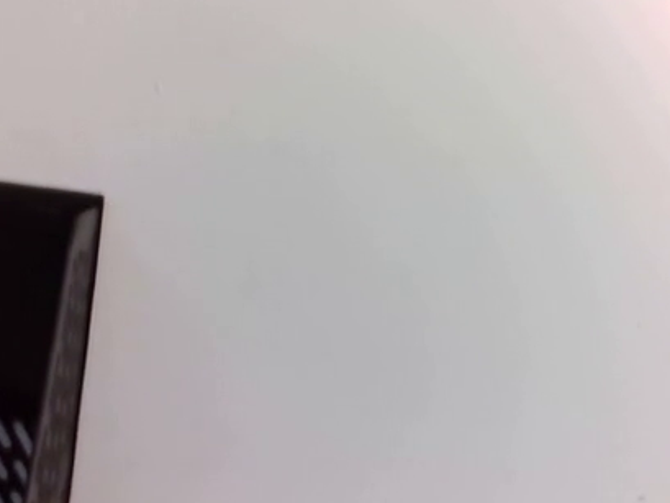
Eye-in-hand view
<question>Tell me if the spot at pixel <251, 79> is beyond 33 centimetres from the camera. (yes/no)</question>
<answer>Yes.</answer>
<question>what's the real distance the spot at pixel <67, 79> to the spot at pixel <223, 31>
(in cm) Roughly is fine.</question>
<answer>About 9 centimetres.</answer>
<question>What is the depth value of the spot at pixel <67, 79> (cm)? Roughly is fine.</question>
<answer>About 53 centimetres.</answer>
<question>Give the depth of the spot at pixel <30, 240> relative to the camera. (in cm) Roughly is fine.</question>
<answer>About 53 centimetres.</answer>
<question>Quick one: depth of the spot at pixel <312, 45> (cm)? Roughly is fine.</question>
<answer>About 53 centimetres.</answer>
<question>At what distance from the camera does the spot at pixel <223, 31> appear (cm)? Roughly is fine.</question>
<answer>About 52 centimetres.</answer>
<question>How far back from the lens is the spot at pixel <249, 17> (cm)? Roughly is fine.</question>
<answer>About 52 centimetres.</answer>
